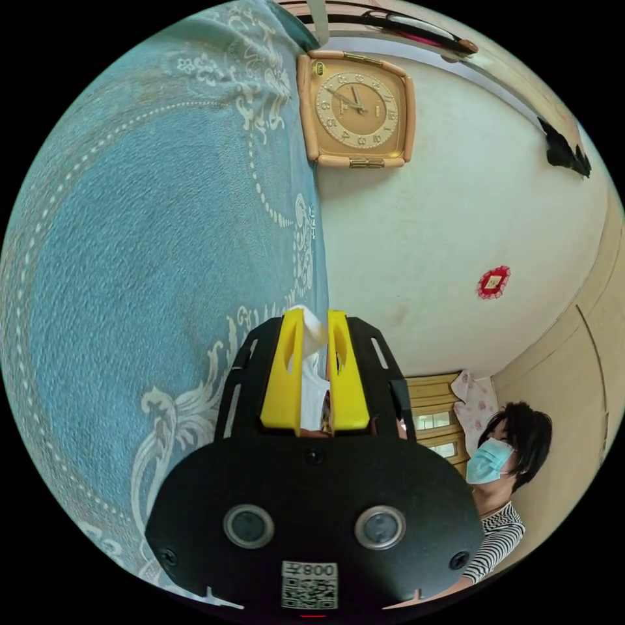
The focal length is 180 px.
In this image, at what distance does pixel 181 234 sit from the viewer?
0.335ft

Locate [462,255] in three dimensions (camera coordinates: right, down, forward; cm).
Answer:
(100.4, -42.2, 94.8)

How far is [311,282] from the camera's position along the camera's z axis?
672 mm

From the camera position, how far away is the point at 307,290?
24.09 inches

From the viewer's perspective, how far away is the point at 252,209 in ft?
0.68

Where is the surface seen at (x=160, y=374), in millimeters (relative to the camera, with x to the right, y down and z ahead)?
(-97, 35, 88)

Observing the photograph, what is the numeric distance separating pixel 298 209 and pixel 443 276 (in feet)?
3.87

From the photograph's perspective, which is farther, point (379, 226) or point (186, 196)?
point (379, 226)

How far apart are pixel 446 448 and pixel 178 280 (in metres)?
3.25

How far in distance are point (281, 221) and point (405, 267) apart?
3.419 ft

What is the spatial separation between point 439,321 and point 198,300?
6.133 ft

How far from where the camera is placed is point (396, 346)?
6.159 feet

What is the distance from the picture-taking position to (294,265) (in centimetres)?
43.2

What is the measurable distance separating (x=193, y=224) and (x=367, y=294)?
131.4 cm

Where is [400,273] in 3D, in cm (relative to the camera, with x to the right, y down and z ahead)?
(59.3, -30.8, 114.3)

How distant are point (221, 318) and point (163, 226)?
96mm

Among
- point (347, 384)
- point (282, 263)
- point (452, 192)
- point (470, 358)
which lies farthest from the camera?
point (470, 358)

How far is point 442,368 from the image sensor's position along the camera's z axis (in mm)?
2309

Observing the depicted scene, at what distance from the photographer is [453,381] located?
7.644ft

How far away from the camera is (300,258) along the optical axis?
49.3 cm

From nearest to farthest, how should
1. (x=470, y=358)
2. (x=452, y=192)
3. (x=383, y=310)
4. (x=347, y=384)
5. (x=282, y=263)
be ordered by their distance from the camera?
(x=347, y=384) → (x=282, y=263) → (x=452, y=192) → (x=383, y=310) → (x=470, y=358)

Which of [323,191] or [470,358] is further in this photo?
[470,358]

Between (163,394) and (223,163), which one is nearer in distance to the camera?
(163,394)
